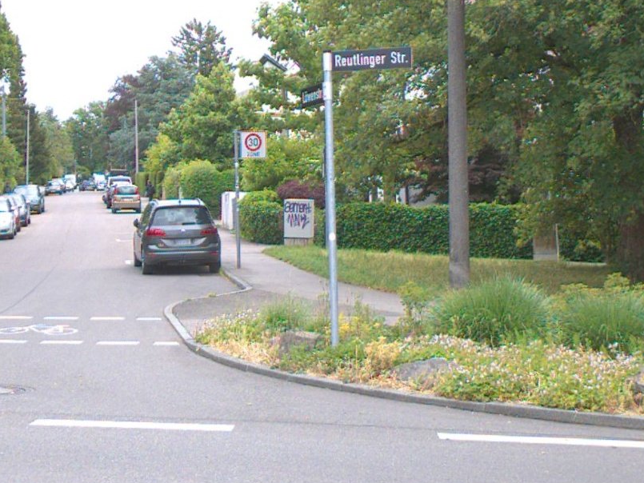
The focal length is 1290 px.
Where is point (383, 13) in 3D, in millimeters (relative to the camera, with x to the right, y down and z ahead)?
(1379, -4912, 29130)

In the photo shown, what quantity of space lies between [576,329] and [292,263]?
16627 mm

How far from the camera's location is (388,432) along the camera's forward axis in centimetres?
958

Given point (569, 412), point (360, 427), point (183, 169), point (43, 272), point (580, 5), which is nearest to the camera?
point (360, 427)

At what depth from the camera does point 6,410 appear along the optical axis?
33.6 feet

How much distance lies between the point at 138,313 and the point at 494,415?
1027 cm

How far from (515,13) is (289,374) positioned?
401 inches

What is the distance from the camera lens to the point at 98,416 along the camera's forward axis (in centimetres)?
994

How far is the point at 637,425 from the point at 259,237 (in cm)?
2984

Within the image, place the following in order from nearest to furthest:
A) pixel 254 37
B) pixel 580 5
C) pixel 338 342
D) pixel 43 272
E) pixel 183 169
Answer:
1. pixel 338 342
2. pixel 580 5
3. pixel 43 272
4. pixel 254 37
5. pixel 183 169

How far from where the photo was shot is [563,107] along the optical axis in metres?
22.9

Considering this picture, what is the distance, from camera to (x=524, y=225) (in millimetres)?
32490

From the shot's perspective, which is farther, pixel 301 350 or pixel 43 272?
pixel 43 272

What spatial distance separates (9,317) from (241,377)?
25.6 ft

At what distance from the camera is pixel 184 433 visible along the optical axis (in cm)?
932

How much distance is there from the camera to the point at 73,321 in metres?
18.7

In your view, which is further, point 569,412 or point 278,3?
point 278,3

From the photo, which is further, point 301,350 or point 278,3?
point 278,3

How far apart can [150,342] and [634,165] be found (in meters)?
10.9

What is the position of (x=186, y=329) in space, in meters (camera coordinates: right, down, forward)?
(-1.84, 1.12, 17.41)

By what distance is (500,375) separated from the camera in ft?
36.3

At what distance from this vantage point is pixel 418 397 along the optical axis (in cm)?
1123

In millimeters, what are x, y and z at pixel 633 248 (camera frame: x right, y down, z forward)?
(6187, 120, 26181)
